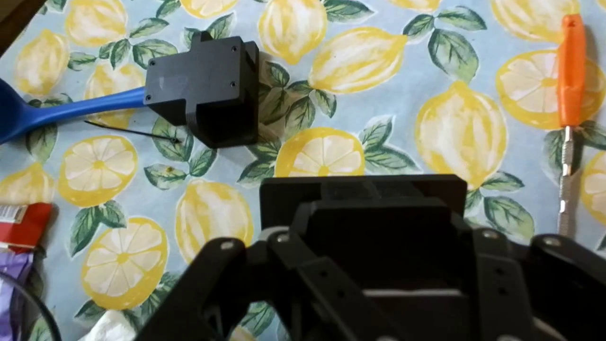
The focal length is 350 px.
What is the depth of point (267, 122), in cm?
31.9
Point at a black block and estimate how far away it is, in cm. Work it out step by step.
Pixel: (203, 80)
Opposite edges: (145, 85), (258, 93)
Apparent span = √((258 − 145)² + (93 − 85)²) = 113 px
Physical span ≈ 9.6 cm
Distance = focal length × physical span / apparent span = 350 × 9.6 / 113 = 29.7 cm
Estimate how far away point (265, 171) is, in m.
0.305
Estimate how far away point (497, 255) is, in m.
0.103
